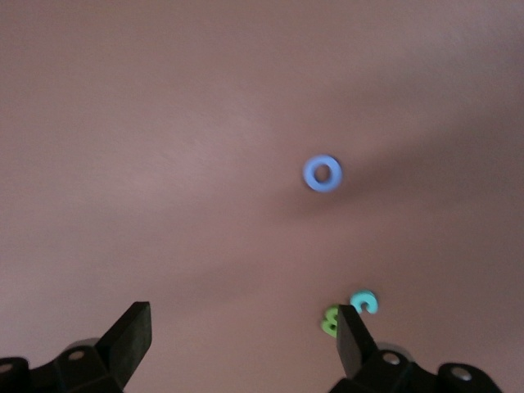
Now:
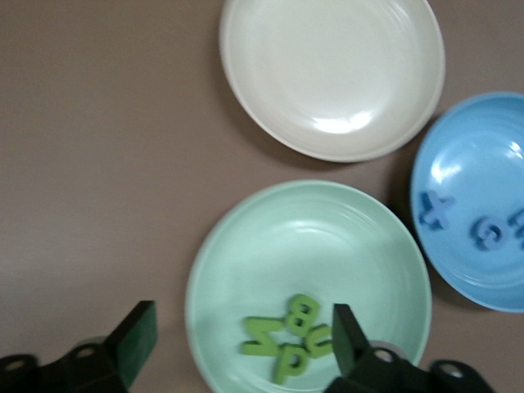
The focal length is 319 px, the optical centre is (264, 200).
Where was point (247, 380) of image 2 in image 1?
out of view
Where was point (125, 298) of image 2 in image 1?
[493, 112]
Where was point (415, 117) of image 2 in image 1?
out of view
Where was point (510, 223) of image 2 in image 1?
out of view
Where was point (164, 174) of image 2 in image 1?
out of view
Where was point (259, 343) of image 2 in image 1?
out of view
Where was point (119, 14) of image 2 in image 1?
out of view
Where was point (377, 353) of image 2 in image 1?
on the gripper
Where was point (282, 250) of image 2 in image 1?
out of view
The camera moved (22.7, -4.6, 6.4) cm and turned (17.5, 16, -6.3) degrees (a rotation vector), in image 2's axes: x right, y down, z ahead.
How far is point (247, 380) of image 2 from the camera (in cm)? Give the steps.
In image 1: out of view, so can't triangulate
Estimated depth ~ 25.5 cm
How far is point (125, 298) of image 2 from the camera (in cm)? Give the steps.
In image 1: (493, 112)
Lens distortion: small
With the camera's turn undone = (493, 112) rotated by (-17.5, -16, 6.3) degrees = (376, 234)
Shift in x = 376 - 125 = 251 px
Pixels from centre = 376 - 264 = 112 px
Depth = (focal length * move right - pixels from centre * move ahead) / shift = (319 * 22.7 - 112 * 6.4) / 251 = (7241.3 - 716.8) / 251 = 6524.5 / 251 = 26.0 cm
